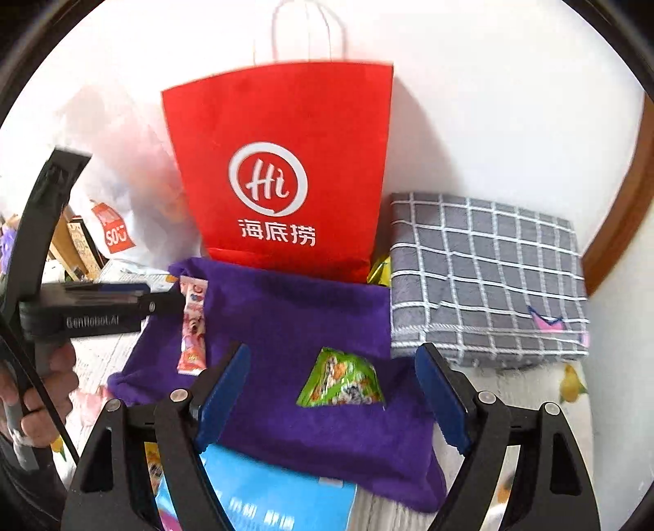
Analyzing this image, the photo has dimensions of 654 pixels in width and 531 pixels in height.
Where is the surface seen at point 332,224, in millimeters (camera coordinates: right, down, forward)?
(0, -56, 259)

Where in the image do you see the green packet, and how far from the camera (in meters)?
[342,382], 0.211 meters

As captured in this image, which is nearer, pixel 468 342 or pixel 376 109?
pixel 376 109

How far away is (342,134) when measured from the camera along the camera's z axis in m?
0.186

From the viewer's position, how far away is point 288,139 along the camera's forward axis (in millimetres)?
194

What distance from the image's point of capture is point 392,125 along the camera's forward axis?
269mm

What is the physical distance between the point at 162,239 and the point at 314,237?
0.723ft

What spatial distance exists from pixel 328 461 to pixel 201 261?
295 mm

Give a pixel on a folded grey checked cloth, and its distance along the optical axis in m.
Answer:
[486,277], 0.277 m

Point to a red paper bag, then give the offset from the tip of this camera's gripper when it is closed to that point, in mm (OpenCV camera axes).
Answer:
[282, 172], offset (-49, -137, 90)

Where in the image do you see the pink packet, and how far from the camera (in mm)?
[191,326], 257 mm

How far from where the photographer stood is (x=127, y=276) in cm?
34.4

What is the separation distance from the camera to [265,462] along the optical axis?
0.151m

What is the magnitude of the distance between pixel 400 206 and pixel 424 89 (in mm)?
165

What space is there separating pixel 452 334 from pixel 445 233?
0.143 meters

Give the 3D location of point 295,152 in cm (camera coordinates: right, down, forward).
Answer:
(-3.3, -11.3, 20.3)

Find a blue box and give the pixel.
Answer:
(269, 498)

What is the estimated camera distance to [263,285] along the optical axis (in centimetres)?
31.4

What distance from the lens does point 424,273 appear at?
27.2 centimetres

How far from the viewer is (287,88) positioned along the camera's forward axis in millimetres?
160

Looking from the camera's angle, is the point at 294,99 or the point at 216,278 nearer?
the point at 294,99

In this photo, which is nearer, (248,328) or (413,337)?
(413,337)
